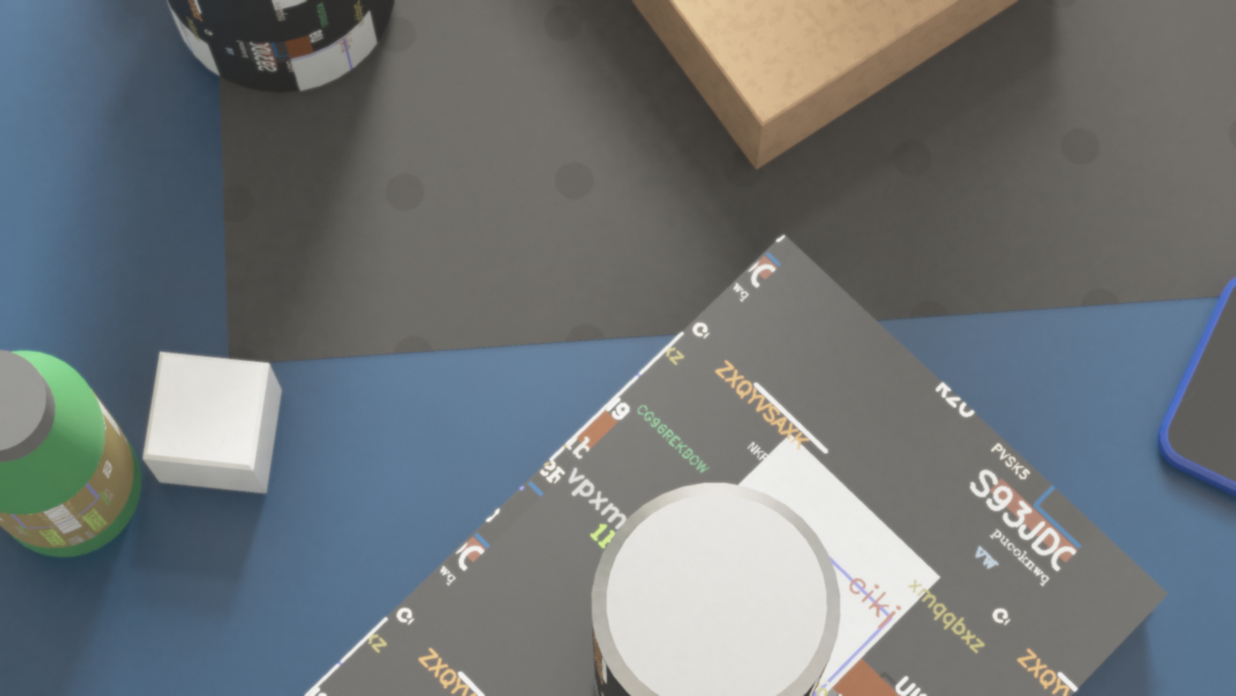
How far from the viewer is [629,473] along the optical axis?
0.836m

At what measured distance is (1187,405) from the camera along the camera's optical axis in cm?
86.1

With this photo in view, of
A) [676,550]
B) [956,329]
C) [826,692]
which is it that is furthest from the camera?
[956,329]

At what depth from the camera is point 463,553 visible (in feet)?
2.719

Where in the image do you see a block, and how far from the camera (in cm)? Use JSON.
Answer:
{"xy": [213, 422], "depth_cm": 83.2}

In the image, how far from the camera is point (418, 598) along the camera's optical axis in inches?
32.48

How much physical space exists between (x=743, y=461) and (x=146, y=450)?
0.612 ft

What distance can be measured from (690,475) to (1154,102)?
209 mm

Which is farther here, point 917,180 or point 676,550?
point 917,180

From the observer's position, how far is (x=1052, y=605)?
2.704 feet

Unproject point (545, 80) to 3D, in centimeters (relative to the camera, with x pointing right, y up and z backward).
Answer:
(-2.5, 9.0, -90.1)

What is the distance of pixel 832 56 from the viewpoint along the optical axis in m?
0.858

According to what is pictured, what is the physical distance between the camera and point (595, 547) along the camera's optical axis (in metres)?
0.829

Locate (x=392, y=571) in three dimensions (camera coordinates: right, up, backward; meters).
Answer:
(-0.072, -0.071, -0.855)

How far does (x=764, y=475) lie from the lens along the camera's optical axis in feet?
2.742

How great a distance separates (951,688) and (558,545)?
0.129 meters

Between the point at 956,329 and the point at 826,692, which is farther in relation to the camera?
the point at 956,329

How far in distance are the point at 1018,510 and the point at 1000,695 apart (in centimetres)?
5.9
